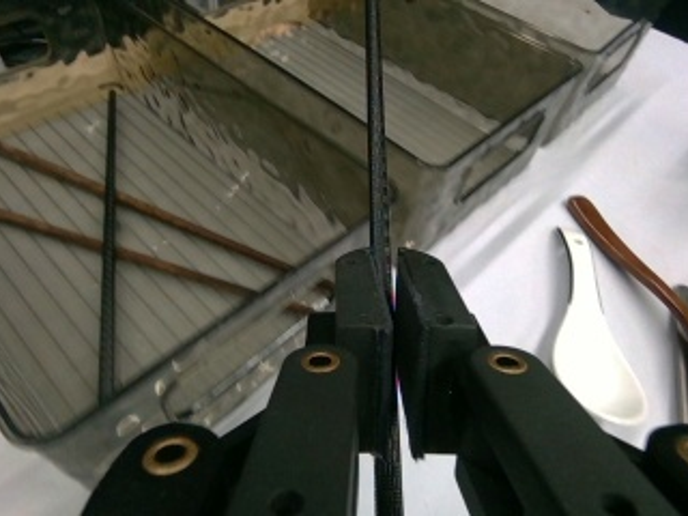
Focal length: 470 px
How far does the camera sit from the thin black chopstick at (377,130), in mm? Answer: 117 millimetres
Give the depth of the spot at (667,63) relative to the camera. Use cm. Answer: 45.7 centimetres
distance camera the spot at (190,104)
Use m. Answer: 0.277 metres
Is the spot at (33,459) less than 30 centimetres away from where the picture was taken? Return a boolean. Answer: true
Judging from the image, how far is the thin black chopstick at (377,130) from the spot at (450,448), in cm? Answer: 7.6 centimetres
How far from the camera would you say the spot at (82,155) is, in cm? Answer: 28.8 centimetres
